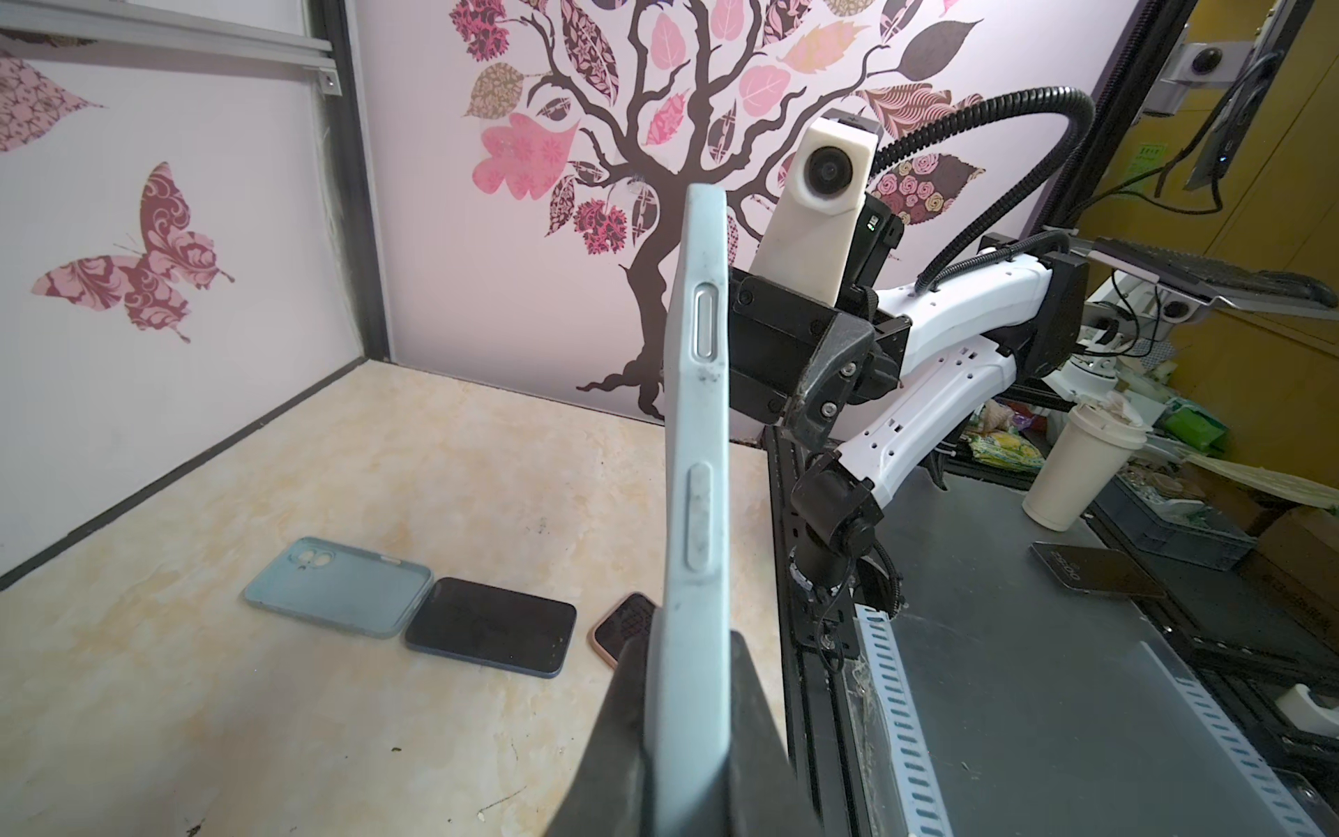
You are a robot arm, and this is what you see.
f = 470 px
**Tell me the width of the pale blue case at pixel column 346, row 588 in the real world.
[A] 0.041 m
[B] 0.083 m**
[B]

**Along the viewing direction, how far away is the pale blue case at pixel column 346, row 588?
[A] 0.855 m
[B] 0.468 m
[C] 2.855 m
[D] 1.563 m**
[B]

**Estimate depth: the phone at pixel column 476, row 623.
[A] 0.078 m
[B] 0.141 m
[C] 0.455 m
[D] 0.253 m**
[C]

